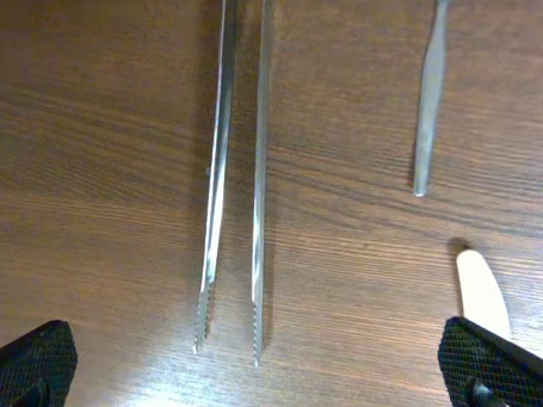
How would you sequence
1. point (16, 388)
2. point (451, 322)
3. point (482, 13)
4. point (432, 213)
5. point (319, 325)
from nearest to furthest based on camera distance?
point (16, 388), point (451, 322), point (482, 13), point (432, 213), point (319, 325)

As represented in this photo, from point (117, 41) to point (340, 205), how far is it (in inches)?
6.39

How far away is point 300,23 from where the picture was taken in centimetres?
20.4

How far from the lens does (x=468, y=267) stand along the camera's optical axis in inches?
8.72

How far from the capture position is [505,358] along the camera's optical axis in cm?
7.3

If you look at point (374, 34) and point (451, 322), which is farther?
point (374, 34)

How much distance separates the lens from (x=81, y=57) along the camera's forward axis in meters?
0.230

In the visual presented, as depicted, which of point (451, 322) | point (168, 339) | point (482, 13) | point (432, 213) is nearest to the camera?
point (451, 322)

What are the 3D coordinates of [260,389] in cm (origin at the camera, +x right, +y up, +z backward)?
(-0.8, -13.0, -26.9)

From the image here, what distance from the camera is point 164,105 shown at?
22.8 cm

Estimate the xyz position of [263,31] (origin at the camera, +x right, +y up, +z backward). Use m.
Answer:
(-0.005, 0.093, -0.208)

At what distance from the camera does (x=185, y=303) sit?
262mm

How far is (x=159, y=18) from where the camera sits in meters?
0.216

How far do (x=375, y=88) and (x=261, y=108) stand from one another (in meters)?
0.062

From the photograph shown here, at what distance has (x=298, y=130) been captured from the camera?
219mm

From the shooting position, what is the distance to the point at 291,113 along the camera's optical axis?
8.54 inches

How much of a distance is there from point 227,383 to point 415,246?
0.529 feet

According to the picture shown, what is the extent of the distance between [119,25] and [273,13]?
9.1 centimetres

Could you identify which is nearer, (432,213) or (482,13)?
(482,13)

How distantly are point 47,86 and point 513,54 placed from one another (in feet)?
0.868

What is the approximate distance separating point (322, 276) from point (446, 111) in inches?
4.56

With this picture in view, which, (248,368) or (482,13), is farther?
(248,368)

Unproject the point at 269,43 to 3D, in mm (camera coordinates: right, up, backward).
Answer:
(-1, 87, -209)
